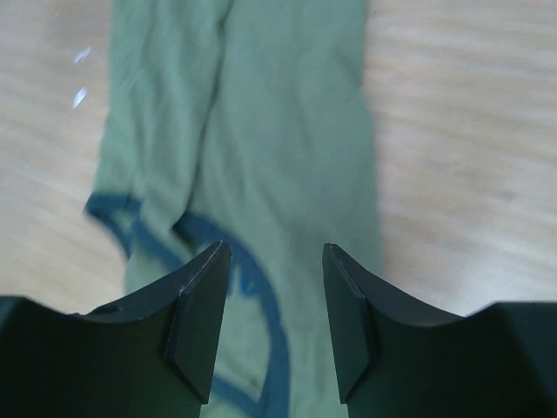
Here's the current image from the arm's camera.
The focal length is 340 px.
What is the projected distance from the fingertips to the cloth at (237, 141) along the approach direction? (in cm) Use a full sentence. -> The approach-axis offset between the TCP and the cloth at (237, 141) is 12.8 cm.
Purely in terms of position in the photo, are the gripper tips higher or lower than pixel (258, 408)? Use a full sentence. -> The gripper tips are higher in the photo.
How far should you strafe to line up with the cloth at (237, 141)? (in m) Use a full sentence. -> To line the gripper up with the cloth at (237, 141), it needs to move 0.031 m to the left.
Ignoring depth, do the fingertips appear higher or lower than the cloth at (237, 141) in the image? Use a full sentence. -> The fingertips are lower in the image.
